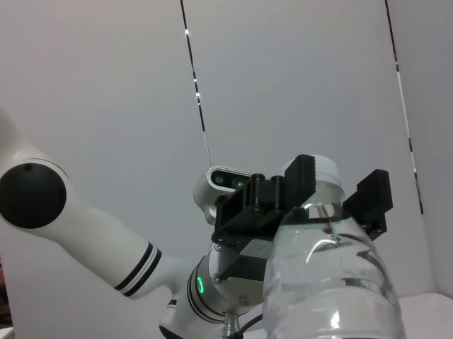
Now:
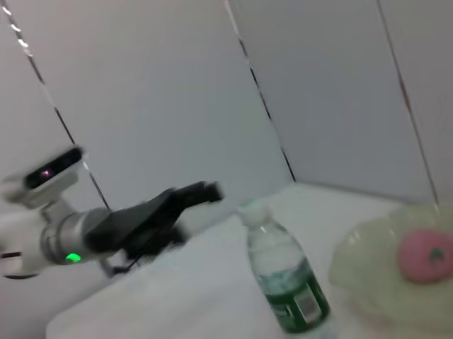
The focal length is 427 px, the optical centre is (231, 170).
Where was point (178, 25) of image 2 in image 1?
[340, 86]
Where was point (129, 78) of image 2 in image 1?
[279, 127]
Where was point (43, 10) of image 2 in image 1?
[219, 51]
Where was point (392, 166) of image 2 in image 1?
out of view
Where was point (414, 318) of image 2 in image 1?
out of view
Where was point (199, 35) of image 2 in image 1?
[361, 99]
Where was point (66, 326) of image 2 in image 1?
out of view
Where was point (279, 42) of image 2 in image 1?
out of view
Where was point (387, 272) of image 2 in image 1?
out of view
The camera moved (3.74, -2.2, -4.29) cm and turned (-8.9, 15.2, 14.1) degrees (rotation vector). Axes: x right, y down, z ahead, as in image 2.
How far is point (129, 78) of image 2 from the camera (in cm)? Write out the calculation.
Same point in image 1: (279, 127)
Lens distortion: small
Without the rotation = (279, 127) rotated by (8.9, -15.2, -14.1) degrees = (145, 61)
Disparity in y = 61 - 78 = -17 px
Pixels from centre = 61 - 170 = -109 px
Depth = (focal length × move down - pixels from centre × move ahead) / disparity = (427 × (-2.2) - (-109) × (-4.29)) / (-17) = (-939.4 - 467.61) / (-17) = -1407.01 / (-17) = 82.8 cm
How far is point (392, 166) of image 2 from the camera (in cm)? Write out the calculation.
Same point in image 1: out of view, so can't triangulate
Depth ≈ 70.3 cm
